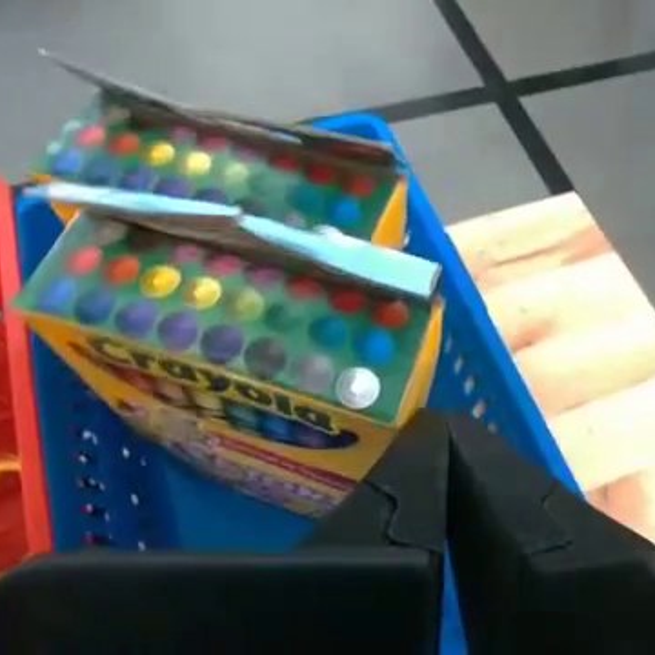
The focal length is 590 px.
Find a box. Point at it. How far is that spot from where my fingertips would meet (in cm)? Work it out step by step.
Where the fingertips would meet: at (452, 430), depth ≈ 10.9 cm
Box: at (304, 175), depth ≈ 11.8 cm
Ahead = object depth - fingertip depth = 11.8 - 10.9 = 0.9 cm
Right of the fingertips ≈ -2.9 cm
Down from the fingertips ≈ -4.9 cm
Total distance = sqrt(ahead^2 + right^2 + down^2) = sqrt(0.9^2 + (-2.9)^2 + (-4.9)^2) = 5.8 cm
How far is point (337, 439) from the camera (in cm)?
11.6
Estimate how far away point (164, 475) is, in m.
0.193
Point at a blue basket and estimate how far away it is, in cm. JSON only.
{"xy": [164, 508], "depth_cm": 18.7}
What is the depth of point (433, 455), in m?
0.084
